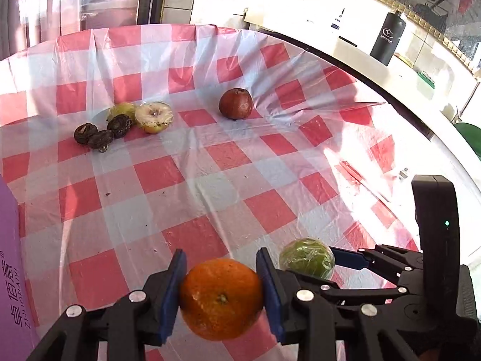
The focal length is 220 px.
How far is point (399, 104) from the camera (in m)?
0.380
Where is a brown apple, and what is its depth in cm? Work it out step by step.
Position in the image: (236, 103)
Edge pixels: (218, 104), (253, 104)
Size in the image = 253 - 218 = 35 px
True size ≈ 6.4 cm
Distance = focal length * true size / size in the image = 220 * 6.4 / 35 = 40.2 cm
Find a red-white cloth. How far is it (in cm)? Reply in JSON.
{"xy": [214, 186], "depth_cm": 29.2}
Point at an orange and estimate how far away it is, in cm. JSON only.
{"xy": [220, 292], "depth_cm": 9.1}
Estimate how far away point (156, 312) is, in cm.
7.2
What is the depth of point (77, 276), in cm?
18.1
